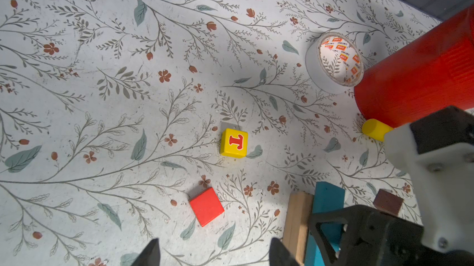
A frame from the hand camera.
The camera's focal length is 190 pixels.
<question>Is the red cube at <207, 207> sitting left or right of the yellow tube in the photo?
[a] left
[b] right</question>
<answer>[a]</answer>
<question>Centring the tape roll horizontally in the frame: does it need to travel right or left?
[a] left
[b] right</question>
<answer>[a]</answer>
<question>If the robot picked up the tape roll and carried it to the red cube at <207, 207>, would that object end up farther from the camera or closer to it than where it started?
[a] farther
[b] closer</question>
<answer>[b]</answer>
